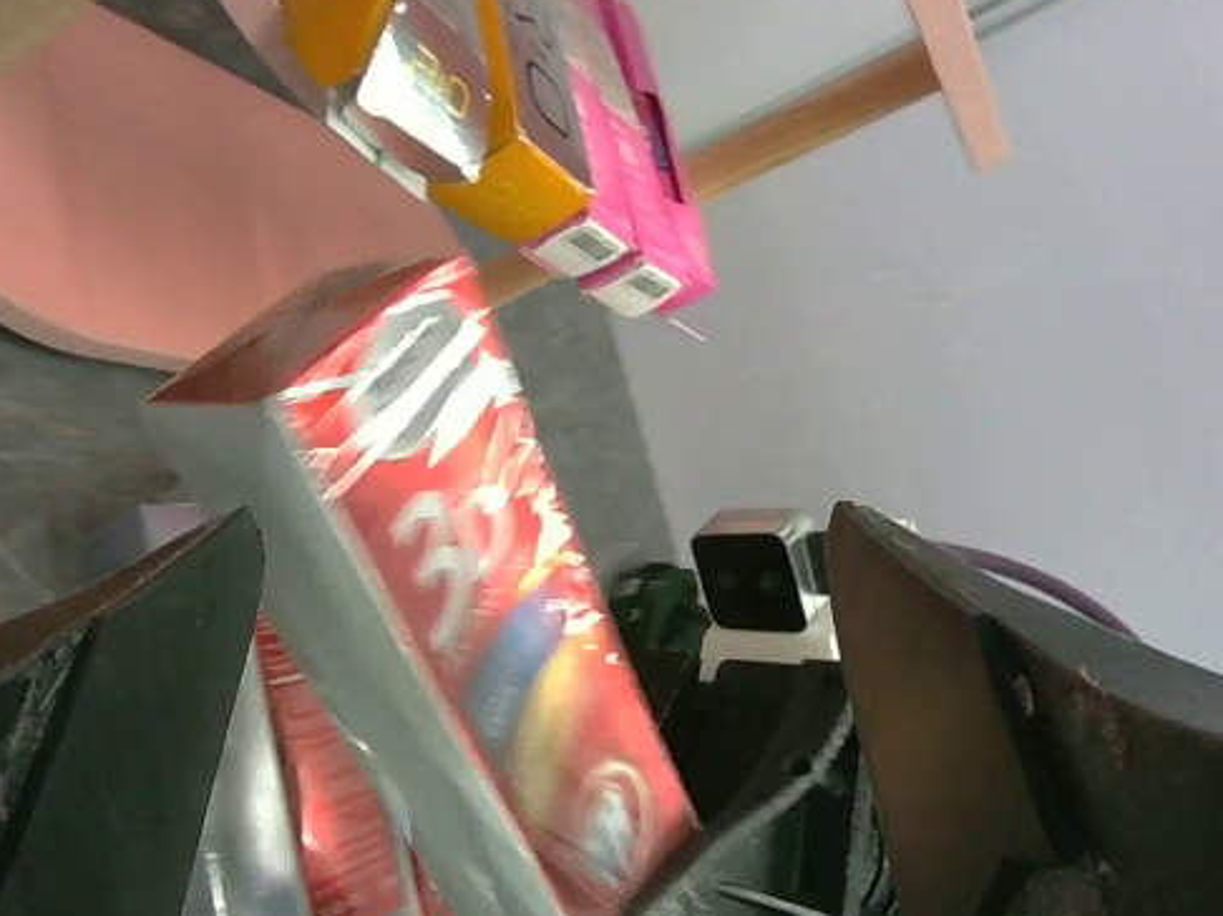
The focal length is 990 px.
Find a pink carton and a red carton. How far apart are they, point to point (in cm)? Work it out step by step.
Pink carton: pixel (693, 268), depth ≈ 44.3 cm
Red carton: pixel (363, 413), depth ≈ 17.4 cm
Difference in the image plane ≈ 11.6 cm
Depth difference = 44.3 - 17.4 = 26.9 cm
Straight-line distance = √(difference in the image plane² + depth difference²) = √(11.6² + 26.9²) = 29.3 cm
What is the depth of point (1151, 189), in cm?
78.0
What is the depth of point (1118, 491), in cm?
76.5
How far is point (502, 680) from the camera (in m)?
0.21
